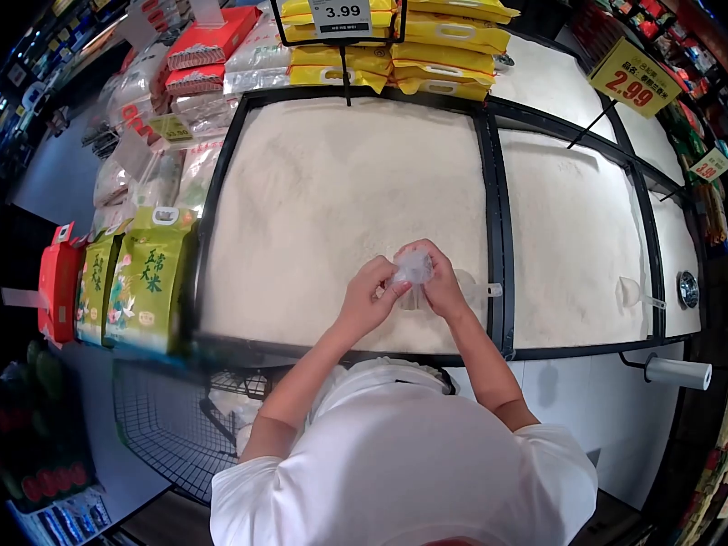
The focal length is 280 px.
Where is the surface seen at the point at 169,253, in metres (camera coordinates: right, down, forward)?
(-0.506, -0.056, 0.600)

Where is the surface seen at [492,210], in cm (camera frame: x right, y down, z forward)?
(33.8, -17.0, 67.7)

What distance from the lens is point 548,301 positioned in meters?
0.680

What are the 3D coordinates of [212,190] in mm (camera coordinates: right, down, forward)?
(-433, -237, 694)

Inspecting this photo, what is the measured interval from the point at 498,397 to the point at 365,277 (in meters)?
0.293

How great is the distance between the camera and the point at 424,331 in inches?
25.70

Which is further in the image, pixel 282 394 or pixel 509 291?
pixel 509 291

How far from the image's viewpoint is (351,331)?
0.370 meters

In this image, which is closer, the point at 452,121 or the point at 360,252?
the point at 360,252

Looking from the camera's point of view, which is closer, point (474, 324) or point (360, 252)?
point (474, 324)

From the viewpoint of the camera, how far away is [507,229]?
2.164ft

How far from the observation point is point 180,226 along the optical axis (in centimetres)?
65.4

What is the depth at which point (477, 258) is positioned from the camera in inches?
27.13

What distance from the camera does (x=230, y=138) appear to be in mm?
745

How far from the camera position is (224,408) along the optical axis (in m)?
0.978

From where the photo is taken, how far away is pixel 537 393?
4.533ft

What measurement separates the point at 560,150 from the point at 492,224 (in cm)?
51.9

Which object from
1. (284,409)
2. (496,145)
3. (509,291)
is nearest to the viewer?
(284,409)

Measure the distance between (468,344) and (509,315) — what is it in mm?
287

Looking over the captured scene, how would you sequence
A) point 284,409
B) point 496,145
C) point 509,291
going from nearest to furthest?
point 284,409
point 509,291
point 496,145

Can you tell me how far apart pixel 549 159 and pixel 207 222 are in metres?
1.089

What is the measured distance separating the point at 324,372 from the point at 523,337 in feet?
1.963

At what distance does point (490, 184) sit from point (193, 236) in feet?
2.677
